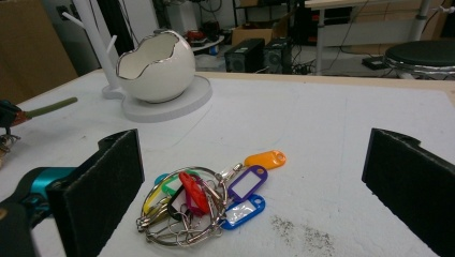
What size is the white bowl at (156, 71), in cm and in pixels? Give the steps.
Physical span ≈ 12.2 cm
Edge pixels: (128, 91), (189, 46)
Span in the image = sqrt((189 - 128)^2 + (91 - 46)^2) = 76 px
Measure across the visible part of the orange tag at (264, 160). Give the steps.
Physical span ≈ 4.4 cm
Edge pixels: (246, 165), (284, 156)
Span in the image = sqrt((284 - 246)^2 + (165 - 156)^2) = 39 px
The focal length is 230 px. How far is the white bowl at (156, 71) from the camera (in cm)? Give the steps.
Depth = focal length * physical span / span in the image = 230 * 12.2 / 76 = 36.9 cm
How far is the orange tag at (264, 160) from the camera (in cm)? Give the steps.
Depth = focal length * physical span / span in the image = 230 * 4.4 / 39 = 25.9 cm
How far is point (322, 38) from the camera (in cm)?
162.5
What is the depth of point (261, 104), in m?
0.375
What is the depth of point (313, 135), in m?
0.291
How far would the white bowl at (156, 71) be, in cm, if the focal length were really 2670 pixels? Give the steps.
Depth = focal length * physical span / span in the image = 2670 * 12.2 / 76 = 428.6 cm
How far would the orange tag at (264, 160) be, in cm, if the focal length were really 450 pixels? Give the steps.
Depth = focal length * physical span / span in the image = 450 * 4.4 / 39 = 50.8 cm
